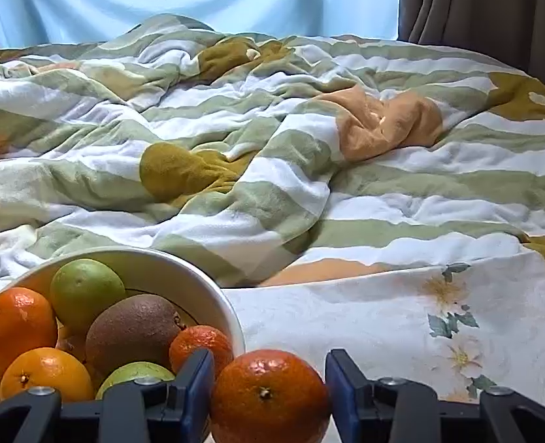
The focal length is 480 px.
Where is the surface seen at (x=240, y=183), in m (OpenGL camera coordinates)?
(-0.041, 0.048, -0.623)

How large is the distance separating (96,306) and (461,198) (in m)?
0.565

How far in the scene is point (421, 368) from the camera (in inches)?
11.16

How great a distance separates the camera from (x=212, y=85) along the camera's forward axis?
39.54 inches

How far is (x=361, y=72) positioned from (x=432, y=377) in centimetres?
81.9

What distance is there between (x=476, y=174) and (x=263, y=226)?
0.367 m

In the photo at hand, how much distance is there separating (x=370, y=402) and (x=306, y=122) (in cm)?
67.4

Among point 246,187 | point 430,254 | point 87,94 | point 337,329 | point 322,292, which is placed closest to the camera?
point 337,329

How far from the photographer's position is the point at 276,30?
137.3 cm

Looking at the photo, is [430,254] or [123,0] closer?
[430,254]

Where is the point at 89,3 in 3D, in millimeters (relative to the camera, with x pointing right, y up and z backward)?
(-563, 682, -1332)

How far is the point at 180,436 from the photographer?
9.2cm

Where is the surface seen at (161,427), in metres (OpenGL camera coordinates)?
(-0.022, -0.042, -0.091)

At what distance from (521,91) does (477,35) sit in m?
0.355

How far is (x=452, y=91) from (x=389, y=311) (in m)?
0.678

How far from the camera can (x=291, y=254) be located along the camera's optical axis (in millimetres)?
606

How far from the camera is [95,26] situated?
4.512ft

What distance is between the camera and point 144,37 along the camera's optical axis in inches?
43.64

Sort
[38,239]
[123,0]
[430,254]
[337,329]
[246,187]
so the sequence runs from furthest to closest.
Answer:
1. [123,0]
2. [38,239]
3. [246,187]
4. [430,254]
5. [337,329]

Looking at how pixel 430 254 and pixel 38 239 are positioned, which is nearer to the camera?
pixel 430 254

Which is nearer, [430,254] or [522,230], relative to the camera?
[430,254]

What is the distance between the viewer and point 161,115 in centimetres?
91.9

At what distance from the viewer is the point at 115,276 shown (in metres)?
0.306
